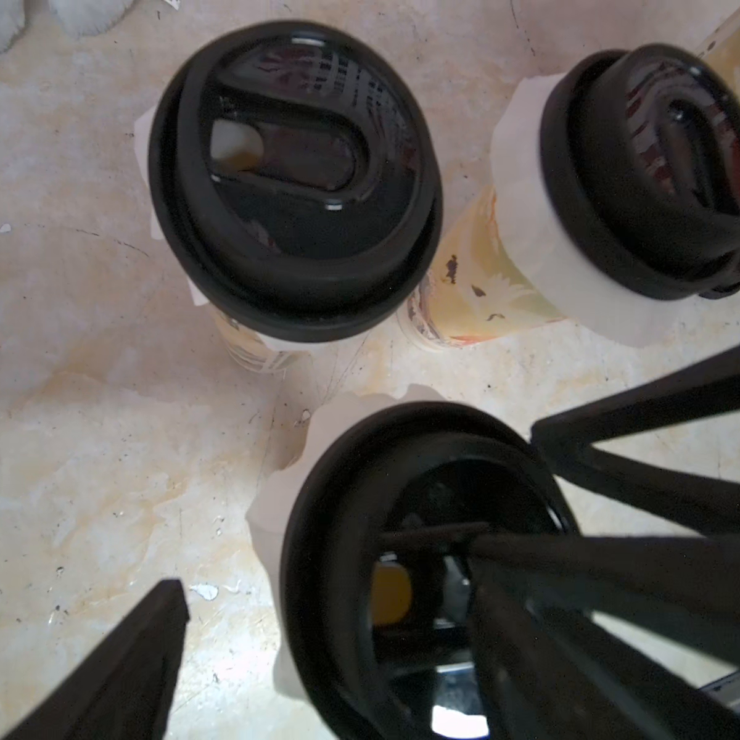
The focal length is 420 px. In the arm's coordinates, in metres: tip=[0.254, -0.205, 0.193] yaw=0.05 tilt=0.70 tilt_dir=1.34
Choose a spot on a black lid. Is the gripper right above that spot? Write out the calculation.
Black lid: pixel (419, 486)
Spot straight below the gripper: (325, 600)
Gap right in the picture ≈ 0.024 m
Gap up in the picture ≈ 0.024 m
Picture right, in the arm's axes = (cos(yaw), sin(yaw)) = (cos(0.05), sin(0.05)) = (0.999, 0.050)
Picture up, in the arm's axes = (-sin(yaw), cos(yaw)) = (-0.050, 0.999)
Move = gap right × picture right + gap up × picture up = 0.024 × (0.999, 0.050) + 0.024 × (-0.050, 0.999) = (0.023, 0.025) m
Goal = tip + move = (0.254, -0.205) + (0.023, 0.025) = (0.277, -0.180) m
Length of the move = √(0.023² + 0.025²) = 0.034 m
Lined up (within 0.02 m)? 0.034 ≥ 0.02, so no
